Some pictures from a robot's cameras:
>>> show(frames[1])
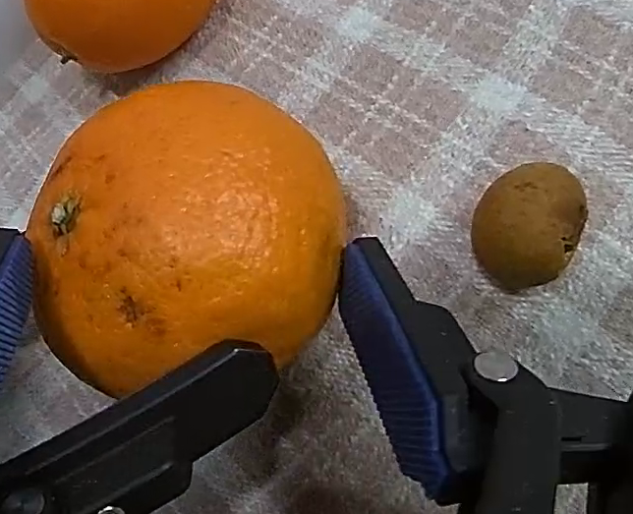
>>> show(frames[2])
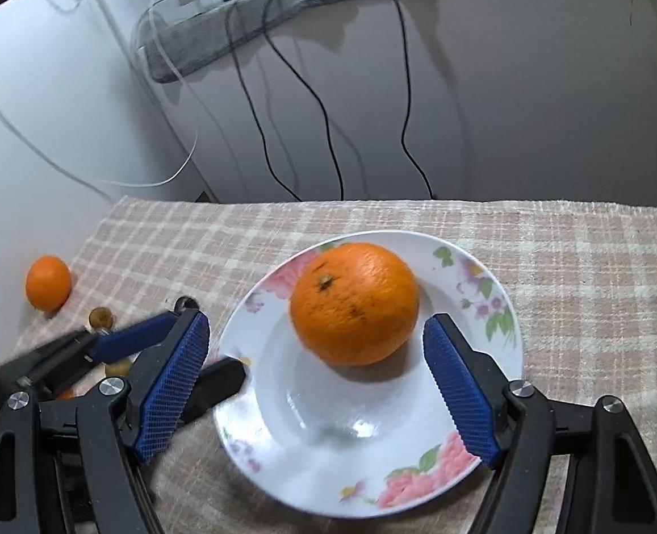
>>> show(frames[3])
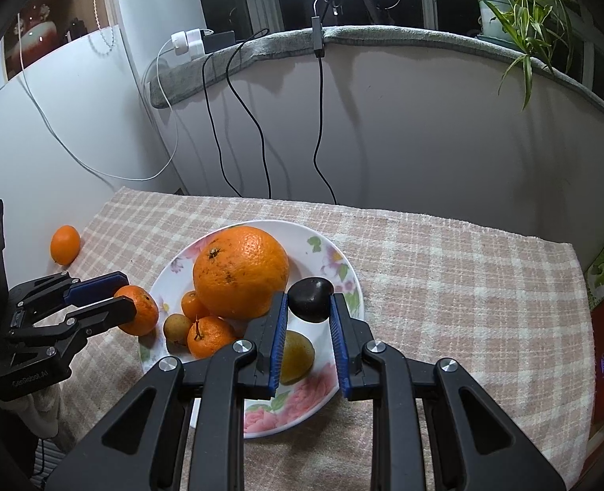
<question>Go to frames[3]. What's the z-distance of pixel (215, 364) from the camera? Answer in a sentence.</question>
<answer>The depth of pixel (215, 364) is 2.7 inches.</answer>
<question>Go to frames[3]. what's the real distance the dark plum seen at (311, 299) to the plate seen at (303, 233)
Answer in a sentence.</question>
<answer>The Euclidean distance from the dark plum seen at (311, 299) to the plate seen at (303, 233) measures 3.7 inches.</answer>
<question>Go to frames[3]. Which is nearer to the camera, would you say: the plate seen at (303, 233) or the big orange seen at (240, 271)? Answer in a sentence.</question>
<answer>Comparing the plate seen at (303, 233) and the big orange seen at (240, 271), the smaller distance from the camera belongs to the big orange.</answer>
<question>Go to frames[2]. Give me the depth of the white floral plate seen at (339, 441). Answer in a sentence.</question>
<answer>The depth of the white floral plate seen at (339, 441) is 7.1 inches.</answer>
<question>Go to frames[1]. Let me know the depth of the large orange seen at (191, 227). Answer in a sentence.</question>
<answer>The depth at the large orange seen at (191, 227) is 4.0 inches.</answer>
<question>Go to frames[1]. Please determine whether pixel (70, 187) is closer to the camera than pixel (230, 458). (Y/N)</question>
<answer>Y</answer>
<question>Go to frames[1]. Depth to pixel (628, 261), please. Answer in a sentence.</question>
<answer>The depth of pixel (628, 261) is 5.0 inches.</answer>
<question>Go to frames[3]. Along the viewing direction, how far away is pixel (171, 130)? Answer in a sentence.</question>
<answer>Seen from the camera, pixel (171, 130) lies at a depth of 18.9 inches.</answer>
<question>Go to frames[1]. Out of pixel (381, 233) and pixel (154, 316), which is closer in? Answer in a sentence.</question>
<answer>Of pixel (381, 233) and pixel (154, 316), the camera is closer to pixel (154, 316).</answer>
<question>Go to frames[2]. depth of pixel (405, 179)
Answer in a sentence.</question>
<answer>From where the picture was taken, pixel (405, 179) is about 19.4 inches away.</answer>
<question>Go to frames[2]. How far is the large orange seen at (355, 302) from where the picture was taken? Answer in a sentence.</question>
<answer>As far as I can tell, the large orange seen at (355, 302) is 6.7 inches from the camera.</answer>
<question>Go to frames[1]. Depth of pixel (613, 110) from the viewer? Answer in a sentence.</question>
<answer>In camera coordinates, pixel (613, 110) has a depth of 5.3 inches.</answer>
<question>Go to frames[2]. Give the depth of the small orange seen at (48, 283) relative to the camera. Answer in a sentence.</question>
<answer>From where the picture was taken, the small orange seen at (48, 283) is about 13.1 inches away.</answer>
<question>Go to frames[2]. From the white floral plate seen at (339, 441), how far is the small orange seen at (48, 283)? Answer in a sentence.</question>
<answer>As the crow flies, the white floral plate seen at (339, 441) to the small orange seen at (48, 283) is 15.4 inches.</answer>
